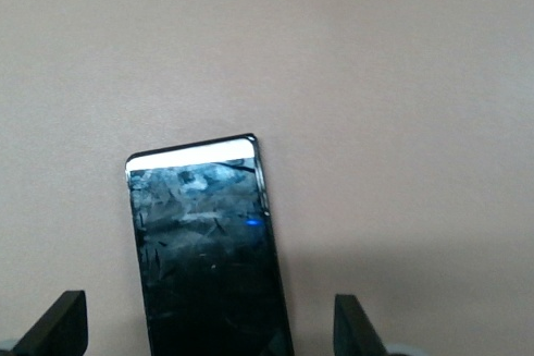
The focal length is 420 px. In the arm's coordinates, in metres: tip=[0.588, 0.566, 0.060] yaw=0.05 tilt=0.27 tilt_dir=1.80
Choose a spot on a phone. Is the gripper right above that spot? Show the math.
Phone: at (215, 312)
Where the gripper would land: (224, 283)
Gap right in the image: about -0.004 m
Gap up in the image: about -0.014 m
Image right, in the arm's axes = (cos(yaw), sin(yaw)) = (cos(0.05), sin(0.05)) = (0.999, 0.050)
Image up, in the arm's axes = (-sin(yaw), cos(yaw)) = (-0.050, 0.999)
Move = gap right * image right + gap up * image up = -0.004 * (0.999, 0.050) + (-0.014) * (-0.050, 0.999) = (-0.003, -0.014) m
Target = tip + move = (0.588, 0.566) + (-0.003, -0.014) = (0.585, 0.552) m
Length of the move = sqrt((-0.003)^2 + (-0.014)^2) = 0.014 m
Lined up (within 0.02 m)? 0.014 < 0.02, so yes
